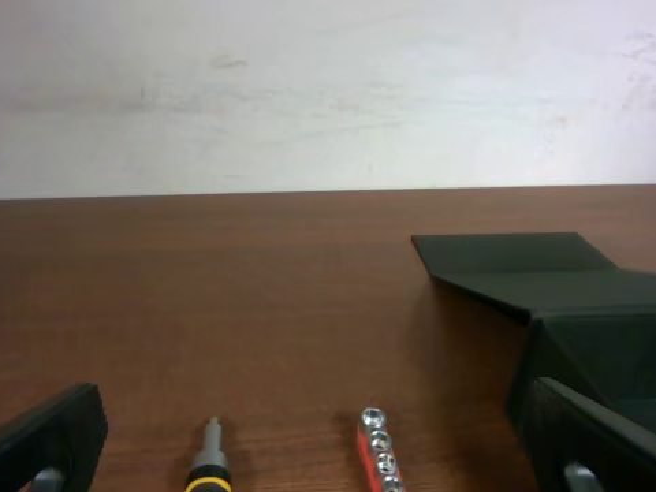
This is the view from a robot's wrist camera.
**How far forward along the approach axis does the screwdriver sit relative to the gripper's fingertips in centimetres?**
Approximately 9.7 centimetres

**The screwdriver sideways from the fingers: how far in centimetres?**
Left: 6.0 centimetres

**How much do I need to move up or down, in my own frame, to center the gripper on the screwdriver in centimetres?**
Down: 14.4 centimetres

